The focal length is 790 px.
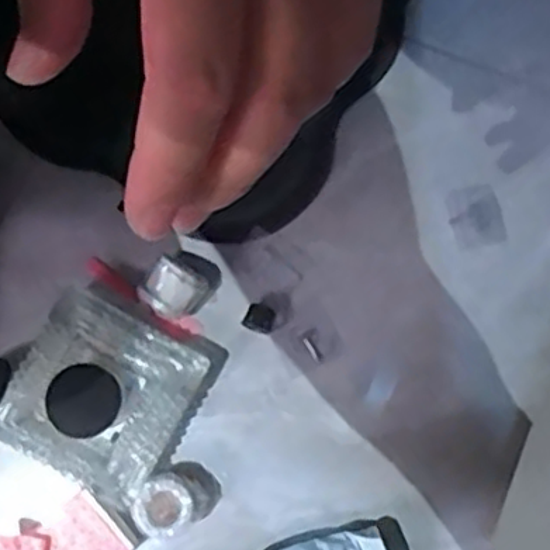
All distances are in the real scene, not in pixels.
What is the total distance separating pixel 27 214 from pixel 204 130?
1.952 feet

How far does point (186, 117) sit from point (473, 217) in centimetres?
58.9

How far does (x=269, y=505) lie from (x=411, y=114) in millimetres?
394

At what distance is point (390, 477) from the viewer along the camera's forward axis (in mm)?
725

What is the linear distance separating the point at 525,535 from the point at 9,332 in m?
0.533

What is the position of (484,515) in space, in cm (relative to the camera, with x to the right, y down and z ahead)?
(18.9, 21.7, 71.6)

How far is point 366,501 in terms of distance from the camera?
724 mm

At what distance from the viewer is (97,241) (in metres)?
0.762

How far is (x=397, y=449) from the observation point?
0.731 m

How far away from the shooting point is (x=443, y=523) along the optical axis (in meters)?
0.718

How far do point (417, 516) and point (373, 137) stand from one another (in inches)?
14.04

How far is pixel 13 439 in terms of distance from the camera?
2.281 ft

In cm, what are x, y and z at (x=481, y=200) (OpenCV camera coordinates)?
(20.1, -7.2, 75.6)

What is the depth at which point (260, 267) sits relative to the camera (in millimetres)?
748

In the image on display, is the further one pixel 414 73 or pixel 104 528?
pixel 414 73

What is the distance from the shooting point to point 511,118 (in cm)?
76.4

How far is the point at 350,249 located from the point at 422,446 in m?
0.194

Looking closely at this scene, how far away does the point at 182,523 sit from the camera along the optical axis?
26.95 inches

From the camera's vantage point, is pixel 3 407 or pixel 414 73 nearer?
pixel 3 407

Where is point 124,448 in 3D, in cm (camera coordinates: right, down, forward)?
(-13.0, 15.0, 69.8)
